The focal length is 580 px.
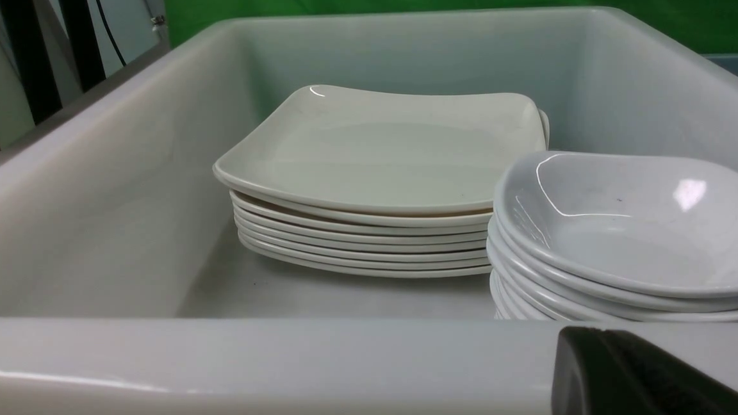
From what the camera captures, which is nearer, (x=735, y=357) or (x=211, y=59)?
(x=735, y=357)

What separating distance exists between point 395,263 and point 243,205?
0.362 feet

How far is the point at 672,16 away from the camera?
1.979 feet

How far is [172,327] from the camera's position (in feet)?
0.527

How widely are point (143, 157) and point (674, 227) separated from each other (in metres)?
0.318

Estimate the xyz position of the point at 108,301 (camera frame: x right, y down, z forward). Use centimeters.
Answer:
(-14.8, 5.4, 33.3)

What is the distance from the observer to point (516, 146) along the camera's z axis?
466 millimetres

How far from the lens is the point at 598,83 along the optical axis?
535mm

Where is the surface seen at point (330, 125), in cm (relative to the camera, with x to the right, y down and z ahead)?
(-3.5, -7.5, 53.4)

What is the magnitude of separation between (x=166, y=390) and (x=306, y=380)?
0.035 metres

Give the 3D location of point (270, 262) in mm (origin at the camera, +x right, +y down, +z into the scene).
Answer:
(-75, 42, 446)

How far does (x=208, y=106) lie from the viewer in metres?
0.484

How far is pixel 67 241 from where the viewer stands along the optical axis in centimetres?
30.4

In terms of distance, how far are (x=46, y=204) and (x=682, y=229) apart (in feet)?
1.038

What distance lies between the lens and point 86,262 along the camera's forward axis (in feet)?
1.042

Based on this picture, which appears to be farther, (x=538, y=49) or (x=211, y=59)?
(x=538, y=49)

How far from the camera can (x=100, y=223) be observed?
332 millimetres

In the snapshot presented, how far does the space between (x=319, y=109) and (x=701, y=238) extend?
0.364 metres

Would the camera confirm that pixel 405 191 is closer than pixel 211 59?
Yes

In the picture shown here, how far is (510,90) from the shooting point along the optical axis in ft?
1.931

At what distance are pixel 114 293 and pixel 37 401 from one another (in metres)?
0.202

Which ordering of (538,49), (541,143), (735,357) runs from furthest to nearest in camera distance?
1. (538,49)
2. (541,143)
3. (735,357)

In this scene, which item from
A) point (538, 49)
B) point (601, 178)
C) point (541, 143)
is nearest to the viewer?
point (601, 178)
